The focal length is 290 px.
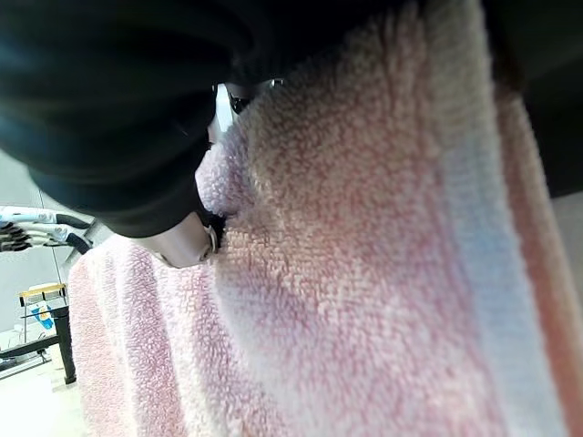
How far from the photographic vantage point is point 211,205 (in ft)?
0.35

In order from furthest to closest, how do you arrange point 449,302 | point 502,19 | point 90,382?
point 90,382, point 449,302, point 502,19

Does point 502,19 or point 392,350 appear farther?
point 392,350

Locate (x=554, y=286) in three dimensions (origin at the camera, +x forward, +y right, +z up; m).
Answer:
(0.072, 0.069, -0.014)

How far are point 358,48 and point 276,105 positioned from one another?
0.088 feet

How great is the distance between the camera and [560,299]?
0.07 metres

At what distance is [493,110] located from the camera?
0.07 meters

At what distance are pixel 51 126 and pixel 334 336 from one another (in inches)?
3.63

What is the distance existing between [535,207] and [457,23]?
0.154 feet

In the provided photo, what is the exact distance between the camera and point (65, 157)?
5.9 cm

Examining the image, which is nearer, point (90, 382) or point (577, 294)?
point (577, 294)

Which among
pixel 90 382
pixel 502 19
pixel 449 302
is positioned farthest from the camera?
pixel 90 382

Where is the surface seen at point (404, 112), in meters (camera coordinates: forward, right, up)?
(0.073, 0.032, 0.030)

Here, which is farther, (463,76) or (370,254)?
(370,254)

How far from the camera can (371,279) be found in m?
0.09

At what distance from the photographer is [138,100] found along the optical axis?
0.179 feet

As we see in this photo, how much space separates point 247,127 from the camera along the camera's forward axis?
0.10 metres

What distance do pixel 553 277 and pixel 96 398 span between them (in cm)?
21.4

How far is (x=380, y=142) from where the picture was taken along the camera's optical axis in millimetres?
77

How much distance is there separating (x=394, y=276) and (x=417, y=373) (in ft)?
0.10

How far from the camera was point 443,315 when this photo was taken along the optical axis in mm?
81

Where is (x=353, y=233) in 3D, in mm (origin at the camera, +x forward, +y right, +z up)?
(89, 24, -1)

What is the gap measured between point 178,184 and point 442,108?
0.07 meters
